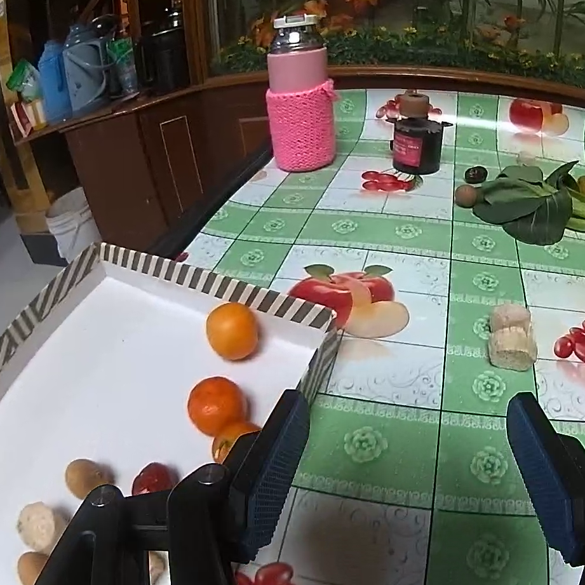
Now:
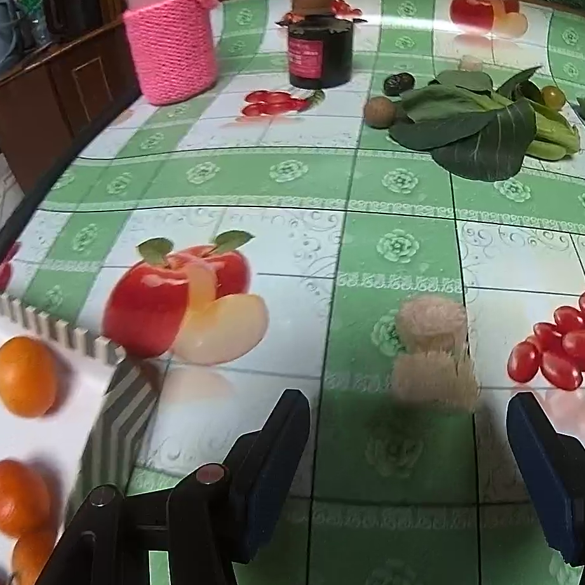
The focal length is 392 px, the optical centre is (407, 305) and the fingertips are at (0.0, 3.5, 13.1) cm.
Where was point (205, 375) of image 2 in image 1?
[369, 343]
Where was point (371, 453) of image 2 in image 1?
[476, 387]
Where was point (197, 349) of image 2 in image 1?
[363, 329]
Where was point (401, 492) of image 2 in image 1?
[494, 409]
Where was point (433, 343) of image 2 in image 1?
[511, 332]
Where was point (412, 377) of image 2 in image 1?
[499, 349]
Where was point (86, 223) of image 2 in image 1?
[250, 248]
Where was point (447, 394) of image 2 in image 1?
[519, 360]
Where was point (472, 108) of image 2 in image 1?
[530, 195]
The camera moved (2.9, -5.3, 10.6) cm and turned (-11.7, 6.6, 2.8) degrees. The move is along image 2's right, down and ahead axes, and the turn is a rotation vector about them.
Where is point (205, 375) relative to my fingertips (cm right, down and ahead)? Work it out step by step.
Same point in image 1: (369, 343)
Lens distortion: too large to triangulate
Depth by eye ≈ 14.3 cm
Right of the camera ≈ -8.2 cm
Down from the camera ≈ 2.8 cm
From the fingertips = (right, down, depth) - fingertips = (-8.2, 2.8, 14.3) - (0.0, 3.5, 13.1) = (-8.2, -0.7, 1.2) cm
Between the fingers? no
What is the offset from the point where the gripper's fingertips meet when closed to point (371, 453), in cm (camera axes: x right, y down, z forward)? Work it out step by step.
Same point in image 1: (476, 387)
Lens distortion: small
With the camera's turn undone = (476, 387) rotated by (11.7, -6.6, -2.8) degrees = (431, 303)
Parallax in y = 303 - 453 = -150 px
Pixels from centre = 303 - 305 = -2 px
Depth = (focal length · move down - pixels from centre · move ahead) / parallax = (392 · (-5.3) - (-2) · 10.6) / (-150) = (-2077.6 - (-21.2)) / (-150) = -2056.4 / (-150) = 13.7 cm
Right of the camera ≈ -1.3 cm
Down from the camera ≈ 5.4 cm
From the fingertips = (right, down, depth) - fingertips = (-1.3, 5.4, 13.7) - (0.0, 3.5, 13.1) = (-1.3, 1.9, 0.6) cm
Between the fingers? no
